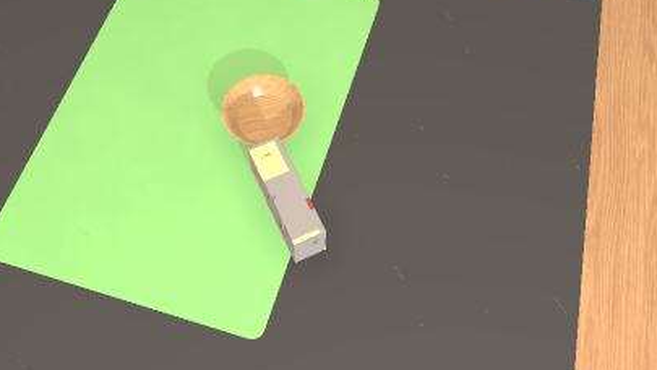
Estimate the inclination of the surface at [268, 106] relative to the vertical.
90°
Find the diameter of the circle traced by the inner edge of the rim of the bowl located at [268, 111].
3.7 inches
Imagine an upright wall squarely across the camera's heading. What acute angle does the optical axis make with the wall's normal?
66°
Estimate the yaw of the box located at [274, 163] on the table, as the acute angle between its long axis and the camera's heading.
27°
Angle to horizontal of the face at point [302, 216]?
0°
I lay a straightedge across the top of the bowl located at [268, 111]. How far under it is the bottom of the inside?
0.8 inches
